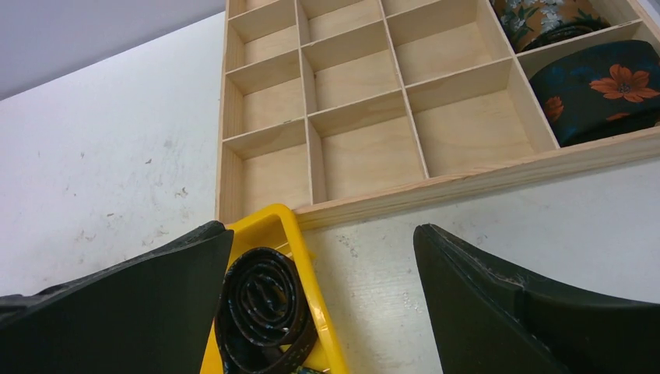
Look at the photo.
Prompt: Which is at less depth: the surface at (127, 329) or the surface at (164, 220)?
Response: the surface at (127, 329)

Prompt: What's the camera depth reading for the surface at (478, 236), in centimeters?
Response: 31.6 cm

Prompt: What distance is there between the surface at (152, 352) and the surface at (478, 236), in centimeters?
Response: 29.7 cm

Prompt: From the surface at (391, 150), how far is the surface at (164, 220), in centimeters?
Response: 30.6 cm

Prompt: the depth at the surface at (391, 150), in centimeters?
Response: 37.7 cm

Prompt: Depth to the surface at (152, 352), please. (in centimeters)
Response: 8.4 cm

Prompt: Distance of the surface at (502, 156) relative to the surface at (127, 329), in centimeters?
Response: 34.6 cm

